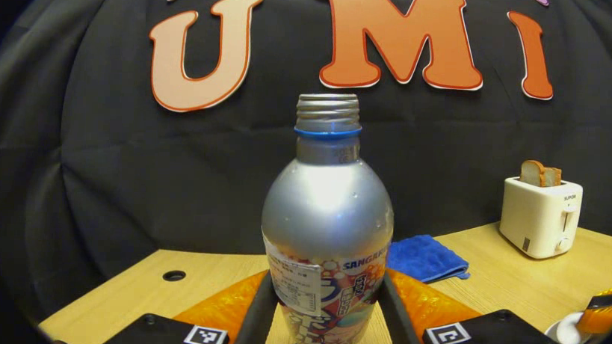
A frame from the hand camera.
<question>How far is the spot at pixel [296, 219] from me, looking through this camera (m)? Number only.</question>
<answer>0.091</answer>
<question>How far is the spot at pixel [264, 305] from me, looking through this camera (m)? Number only.</question>
<answer>0.104</answer>
<question>Compute the norm of the vector from the spot at pixel [517, 200] to the spot at pixel [264, 305]. Measure in m. Number only.</question>
<answer>0.546</answer>
